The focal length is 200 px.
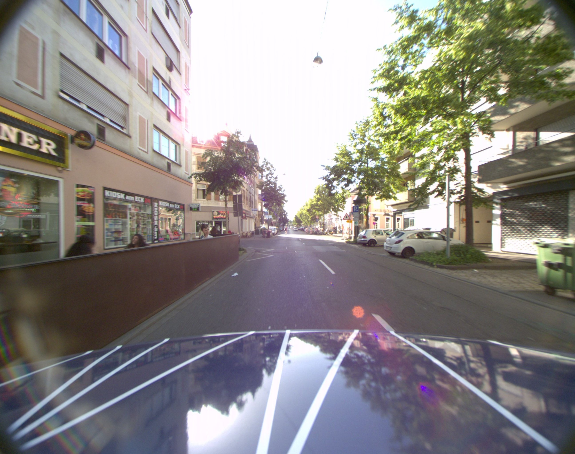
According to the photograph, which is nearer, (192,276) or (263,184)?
(192,276)

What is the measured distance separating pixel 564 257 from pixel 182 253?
8261mm

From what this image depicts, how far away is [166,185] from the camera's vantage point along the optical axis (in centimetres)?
1112

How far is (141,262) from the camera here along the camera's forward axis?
3368mm

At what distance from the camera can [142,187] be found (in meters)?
9.26

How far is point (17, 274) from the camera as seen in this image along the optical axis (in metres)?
5.01

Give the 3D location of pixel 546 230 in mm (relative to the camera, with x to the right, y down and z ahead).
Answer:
(12440, 52, 9735)

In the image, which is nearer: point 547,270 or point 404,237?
point 547,270

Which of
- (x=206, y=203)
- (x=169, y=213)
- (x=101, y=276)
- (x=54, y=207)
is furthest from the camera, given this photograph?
(x=206, y=203)

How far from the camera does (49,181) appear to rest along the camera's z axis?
570 centimetres

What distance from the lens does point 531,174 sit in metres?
9.16

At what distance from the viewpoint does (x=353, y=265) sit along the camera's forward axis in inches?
360

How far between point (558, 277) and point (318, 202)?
3944 centimetres

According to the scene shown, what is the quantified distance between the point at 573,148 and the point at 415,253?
6.77 metres

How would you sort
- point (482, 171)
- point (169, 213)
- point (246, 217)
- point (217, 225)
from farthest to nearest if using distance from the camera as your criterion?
point (217, 225), point (246, 217), point (169, 213), point (482, 171)

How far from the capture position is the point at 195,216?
26.0m

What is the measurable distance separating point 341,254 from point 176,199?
10877 mm

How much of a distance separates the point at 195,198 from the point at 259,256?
59.5 ft

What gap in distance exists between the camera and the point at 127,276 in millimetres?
3091

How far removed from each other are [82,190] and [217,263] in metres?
4.90

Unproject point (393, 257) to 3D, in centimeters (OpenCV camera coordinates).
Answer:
(597, 162, 1151)

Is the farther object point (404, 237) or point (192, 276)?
point (404, 237)

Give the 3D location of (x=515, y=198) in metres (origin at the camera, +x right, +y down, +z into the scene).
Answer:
(12.01, -1.61, 10.67)
